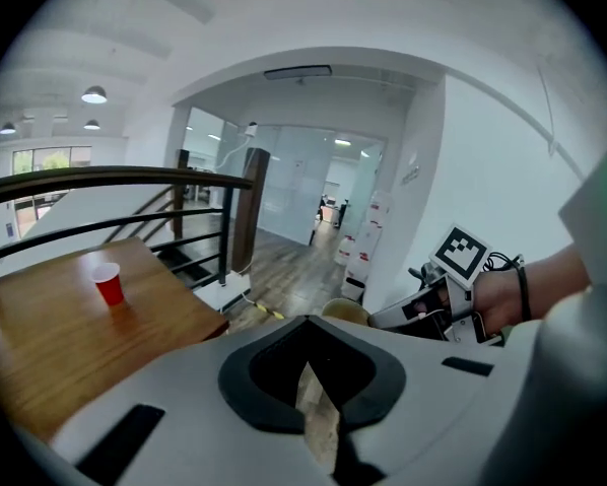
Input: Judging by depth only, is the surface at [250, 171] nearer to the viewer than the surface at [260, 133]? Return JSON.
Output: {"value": true}
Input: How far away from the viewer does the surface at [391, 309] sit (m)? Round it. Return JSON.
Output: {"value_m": 0.2}
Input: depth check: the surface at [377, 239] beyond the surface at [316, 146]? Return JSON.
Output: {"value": false}
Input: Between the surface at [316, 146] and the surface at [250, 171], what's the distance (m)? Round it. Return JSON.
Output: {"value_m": 2.1}
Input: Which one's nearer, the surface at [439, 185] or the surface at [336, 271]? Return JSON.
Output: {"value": "surface at [439, 185]"}
